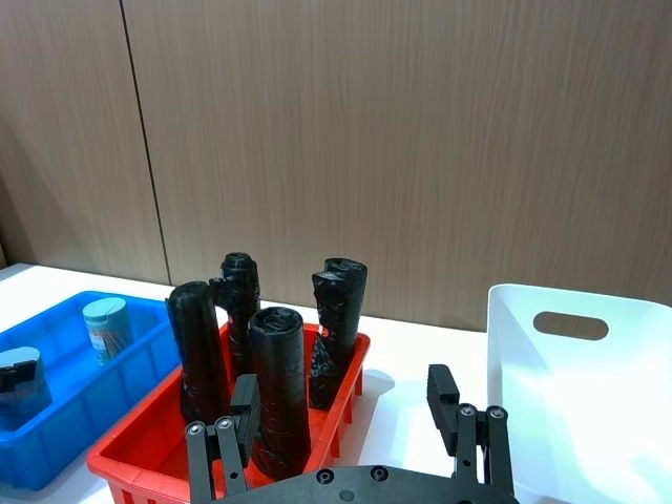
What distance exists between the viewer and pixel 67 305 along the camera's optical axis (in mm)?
560

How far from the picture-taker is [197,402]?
1.298 ft

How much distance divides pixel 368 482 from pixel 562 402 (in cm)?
45.4

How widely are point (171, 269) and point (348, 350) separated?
450mm

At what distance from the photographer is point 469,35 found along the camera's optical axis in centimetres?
48.4

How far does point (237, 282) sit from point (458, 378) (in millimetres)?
295

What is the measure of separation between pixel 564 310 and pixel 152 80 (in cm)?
66.2

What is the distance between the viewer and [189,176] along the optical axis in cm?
67.7

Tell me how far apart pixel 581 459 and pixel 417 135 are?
405 millimetres

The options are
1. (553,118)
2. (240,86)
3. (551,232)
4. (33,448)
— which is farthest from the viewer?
(240,86)

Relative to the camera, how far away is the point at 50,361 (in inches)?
21.21

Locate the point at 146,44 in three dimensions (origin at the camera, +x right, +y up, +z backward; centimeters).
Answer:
(-28.3, 31.3, -61.6)

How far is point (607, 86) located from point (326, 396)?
1.533ft

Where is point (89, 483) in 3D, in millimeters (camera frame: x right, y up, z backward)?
(-225, -212, -377)

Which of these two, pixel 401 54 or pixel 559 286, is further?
pixel 559 286

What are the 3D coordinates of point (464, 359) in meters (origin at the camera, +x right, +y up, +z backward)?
(0.173, -0.143, -0.550)

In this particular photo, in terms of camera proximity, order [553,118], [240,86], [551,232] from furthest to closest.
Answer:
1. [240,86]
2. [551,232]
3. [553,118]

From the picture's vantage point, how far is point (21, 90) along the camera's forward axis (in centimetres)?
71.4

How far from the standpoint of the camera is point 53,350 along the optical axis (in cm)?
54.2

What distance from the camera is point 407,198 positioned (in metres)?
0.577

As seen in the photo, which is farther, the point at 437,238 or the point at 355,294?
the point at 437,238

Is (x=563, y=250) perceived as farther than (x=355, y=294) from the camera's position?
Yes

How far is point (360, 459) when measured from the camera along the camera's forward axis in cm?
40.2
